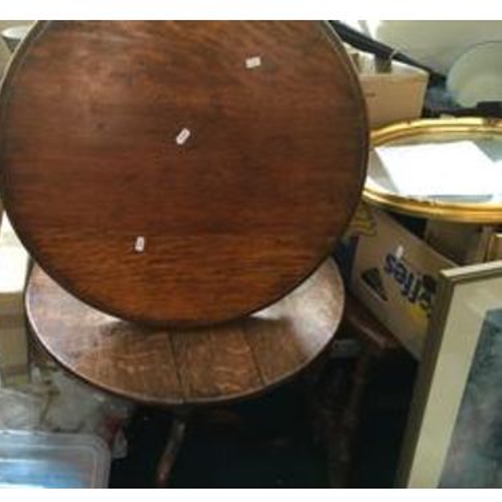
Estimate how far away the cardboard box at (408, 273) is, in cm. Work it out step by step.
Endpoints: (372, 207), (417, 358)
True span: about 26.7 cm
Apparent span = sqrt((417 - 372)^2 + (358 - 207)^2) = 158 px
Focal length: about 660 px
Depth = focal length * true span / apparent span = 660 * 26.7 / 158 = 111.5 cm
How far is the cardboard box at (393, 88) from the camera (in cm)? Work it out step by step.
Endpoints: (373, 56), (373, 128)
True span: about 13.4 cm
Apparent span = 128 - 56 = 72 px
Depth = focal length * true span / apparent span = 660 * 13.4 / 72 = 122.8 cm
